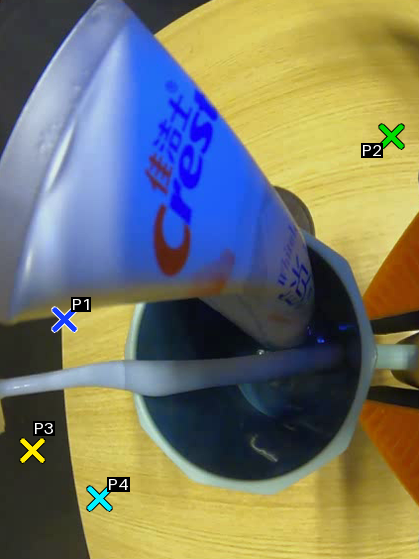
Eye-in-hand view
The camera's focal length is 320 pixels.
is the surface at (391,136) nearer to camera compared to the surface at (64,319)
yes
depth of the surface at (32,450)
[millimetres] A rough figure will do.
about 249 mm
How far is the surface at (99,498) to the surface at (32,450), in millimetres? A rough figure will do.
about 107 mm
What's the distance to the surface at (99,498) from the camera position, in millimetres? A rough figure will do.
about 277 mm
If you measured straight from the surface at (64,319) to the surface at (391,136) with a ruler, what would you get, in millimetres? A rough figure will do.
about 441 mm
